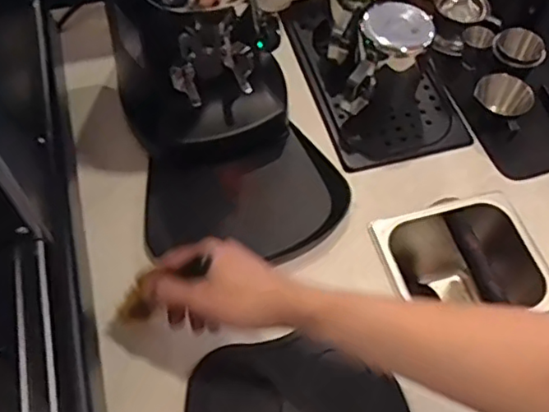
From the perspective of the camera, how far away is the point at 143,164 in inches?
29.11

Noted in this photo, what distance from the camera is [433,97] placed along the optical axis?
78.9cm

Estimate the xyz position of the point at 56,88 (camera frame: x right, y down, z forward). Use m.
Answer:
(-0.230, -0.125, 0.654)

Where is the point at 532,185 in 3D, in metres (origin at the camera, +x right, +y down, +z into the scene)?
(0.301, -0.024, 0.688)

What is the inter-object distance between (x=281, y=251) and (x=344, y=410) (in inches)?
7.31

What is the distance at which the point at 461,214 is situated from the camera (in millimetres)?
697

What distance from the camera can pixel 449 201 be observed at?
0.701 m

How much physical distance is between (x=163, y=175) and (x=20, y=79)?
176mm

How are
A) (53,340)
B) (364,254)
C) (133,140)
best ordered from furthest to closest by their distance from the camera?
1. (133,140)
2. (364,254)
3. (53,340)

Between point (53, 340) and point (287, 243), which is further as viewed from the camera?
point (287, 243)

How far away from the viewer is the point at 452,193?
71.0cm

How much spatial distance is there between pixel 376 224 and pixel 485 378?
0.289m

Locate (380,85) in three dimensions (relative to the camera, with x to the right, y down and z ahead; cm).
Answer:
(14.2, -16.1, 79.8)

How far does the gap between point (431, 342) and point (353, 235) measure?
25.5cm

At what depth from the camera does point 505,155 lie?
735 mm

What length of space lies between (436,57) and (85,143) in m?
0.481

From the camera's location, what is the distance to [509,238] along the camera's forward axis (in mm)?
679

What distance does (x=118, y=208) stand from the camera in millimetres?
696

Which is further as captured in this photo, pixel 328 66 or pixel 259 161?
pixel 328 66

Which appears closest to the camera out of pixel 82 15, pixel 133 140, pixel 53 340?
pixel 53 340

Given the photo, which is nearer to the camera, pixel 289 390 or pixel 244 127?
pixel 289 390

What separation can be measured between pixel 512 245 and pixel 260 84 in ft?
1.142

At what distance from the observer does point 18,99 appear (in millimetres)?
619
